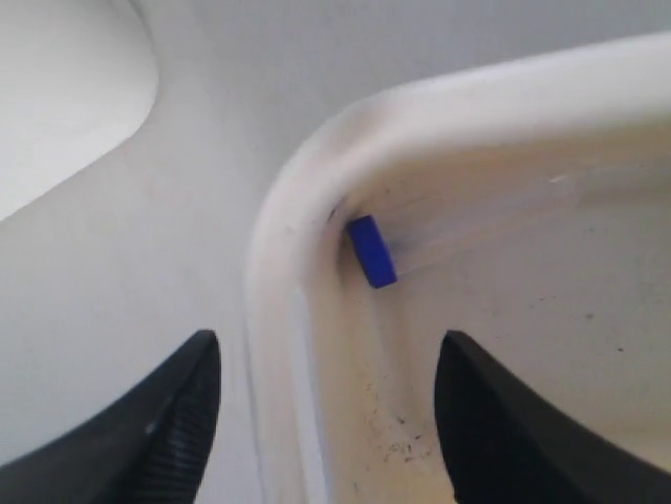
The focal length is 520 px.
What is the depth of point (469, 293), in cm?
25.2
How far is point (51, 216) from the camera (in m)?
0.294
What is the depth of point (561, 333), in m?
0.246
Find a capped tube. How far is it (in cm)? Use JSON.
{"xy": [372, 251], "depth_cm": 24.4}
